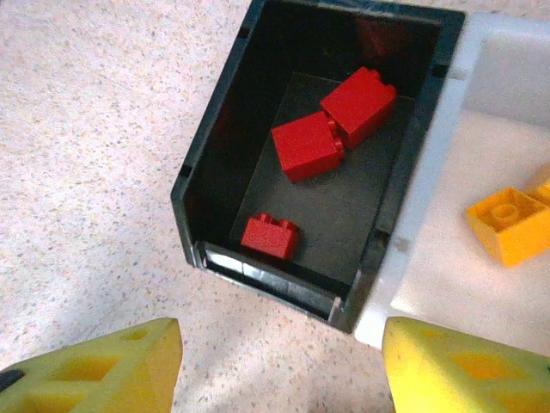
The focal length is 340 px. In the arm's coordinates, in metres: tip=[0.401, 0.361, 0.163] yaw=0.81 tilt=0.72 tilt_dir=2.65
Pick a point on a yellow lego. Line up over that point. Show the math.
Yellow lego: at (509, 221)
Going straight down, the gripper lands at: (324, 310)
Gap right in the image ≈ 0.108 m
Gap up in the image ≈ 0.049 m
Image right, in the arm's axes = (cos(yaw), sin(yaw)) = (cos(0.81), sin(0.81)) = (0.689, 0.724)
Image up, in the arm's axes = (-sin(yaw), cos(yaw)) = (-0.724, 0.689)
Move = gap right × image right + gap up × image up = 0.108 × (0.689, 0.724) + 0.049 × (-0.724, 0.689) = (0.039, 0.112) m
Target = tip + move = (0.401, 0.361) + (0.039, 0.112) = (0.440, 0.473) m
Length of the move = √(0.039² + 0.112²) = 0.119 m
Already lined up (within 0.02 m)? 0.119 ≥ 0.02, so no
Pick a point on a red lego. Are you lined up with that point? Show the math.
Red lego: at (357, 107)
Going straight down, the gripper lands at: (324, 310)
Gap right in the image ≈ 0.027 m
Gap up in the image ≈ 0.127 m
Image right, in the arm's axes = (cos(yaw), sin(yaw)) = (cos(0.81), sin(0.81)) = (0.689, 0.724)
Image up, in the arm's axes = (-sin(yaw), cos(yaw)) = (-0.724, 0.689)
Move = gap right × image right + gap up × image up = 0.027 × (0.689, 0.724) + 0.127 × (-0.724, 0.689) = (-0.073, 0.107) m
Target = tip + move = (0.401, 0.361) + (-0.073, 0.107) = (0.328, 0.468) m
Length of the move = √((-0.073)² + 0.107²) = 0.130 m
Lined up (within 0.02 m)? 0.130 ≥ 0.02, so no
